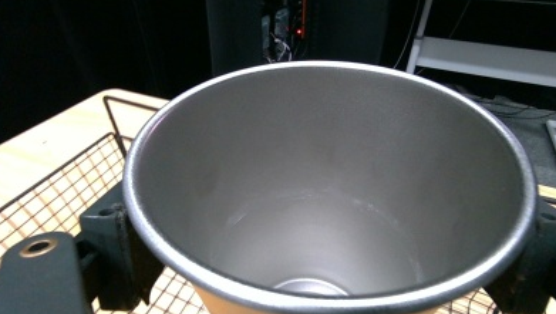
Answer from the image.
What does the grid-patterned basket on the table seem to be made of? It seems to be made of metal wire.
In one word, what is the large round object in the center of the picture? Cup
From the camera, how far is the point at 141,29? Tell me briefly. 51.0 inches from the camera.
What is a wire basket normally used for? Holding or storing things
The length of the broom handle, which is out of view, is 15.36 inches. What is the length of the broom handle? The broom handle is 15.36 inches long.
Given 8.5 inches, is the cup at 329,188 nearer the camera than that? yep
